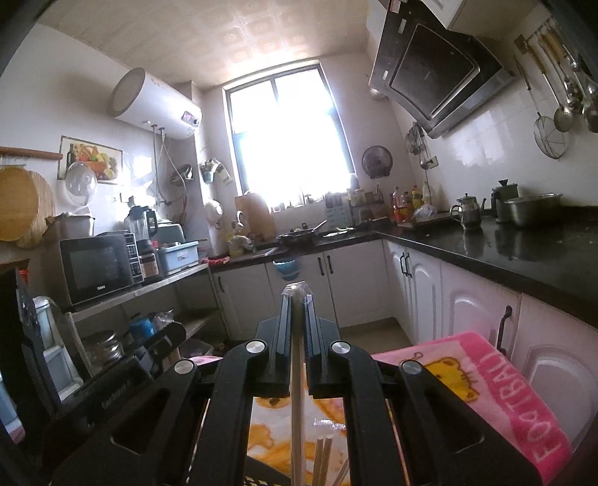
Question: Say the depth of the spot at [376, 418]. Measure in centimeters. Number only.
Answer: 4.6

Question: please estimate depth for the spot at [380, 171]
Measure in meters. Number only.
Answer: 1.899

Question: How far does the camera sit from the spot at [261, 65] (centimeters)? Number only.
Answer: 190.8

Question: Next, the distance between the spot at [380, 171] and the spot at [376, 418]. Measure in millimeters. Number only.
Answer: 2114

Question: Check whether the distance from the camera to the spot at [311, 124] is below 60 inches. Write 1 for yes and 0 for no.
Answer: 0

